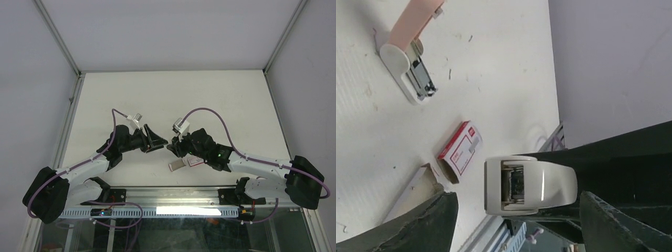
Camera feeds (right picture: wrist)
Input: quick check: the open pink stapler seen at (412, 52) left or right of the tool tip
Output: left
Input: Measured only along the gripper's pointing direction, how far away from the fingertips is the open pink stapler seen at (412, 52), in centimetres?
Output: 14.2
